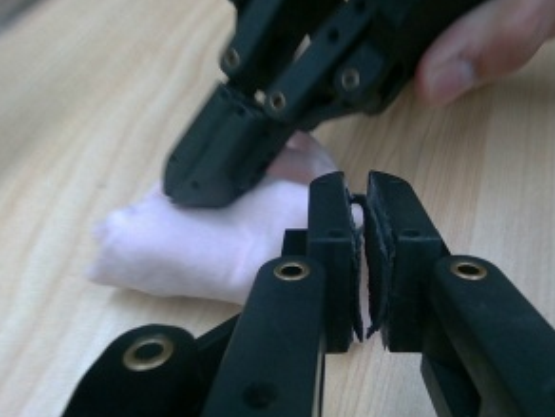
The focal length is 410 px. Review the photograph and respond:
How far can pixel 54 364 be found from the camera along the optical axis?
14.3 centimetres

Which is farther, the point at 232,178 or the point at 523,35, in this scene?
the point at 232,178

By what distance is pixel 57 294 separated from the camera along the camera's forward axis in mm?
157

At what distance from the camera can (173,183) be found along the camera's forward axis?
13.7 centimetres

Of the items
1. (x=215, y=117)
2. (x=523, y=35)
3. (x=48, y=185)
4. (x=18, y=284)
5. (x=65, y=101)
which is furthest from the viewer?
(x=65, y=101)

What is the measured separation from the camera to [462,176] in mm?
174

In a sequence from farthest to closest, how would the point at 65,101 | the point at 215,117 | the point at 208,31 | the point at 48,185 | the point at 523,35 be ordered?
1. the point at 208,31
2. the point at 65,101
3. the point at 48,185
4. the point at 215,117
5. the point at 523,35

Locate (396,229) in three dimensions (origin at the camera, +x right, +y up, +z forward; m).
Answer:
(0.023, -0.004, 0.076)

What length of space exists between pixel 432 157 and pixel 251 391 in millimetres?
157

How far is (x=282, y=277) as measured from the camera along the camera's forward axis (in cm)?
7.1

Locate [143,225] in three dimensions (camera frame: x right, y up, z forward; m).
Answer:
(-0.040, -0.005, 0.132)

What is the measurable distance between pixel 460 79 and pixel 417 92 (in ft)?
0.040

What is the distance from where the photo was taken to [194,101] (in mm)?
208

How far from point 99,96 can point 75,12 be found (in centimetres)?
7.6

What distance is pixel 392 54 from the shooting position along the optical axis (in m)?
0.102

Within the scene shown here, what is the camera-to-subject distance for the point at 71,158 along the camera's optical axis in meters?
0.191

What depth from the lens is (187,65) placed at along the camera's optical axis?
0.223 meters

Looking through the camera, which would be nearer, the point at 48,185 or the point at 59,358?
the point at 59,358

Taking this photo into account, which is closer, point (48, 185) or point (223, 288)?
point (223, 288)

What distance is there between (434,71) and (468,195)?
0.080 metres

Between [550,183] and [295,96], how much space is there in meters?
0.130

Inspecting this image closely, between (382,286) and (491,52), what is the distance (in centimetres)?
7.0

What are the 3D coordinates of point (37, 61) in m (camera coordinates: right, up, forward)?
(-0.123, 0.075, 0.229)
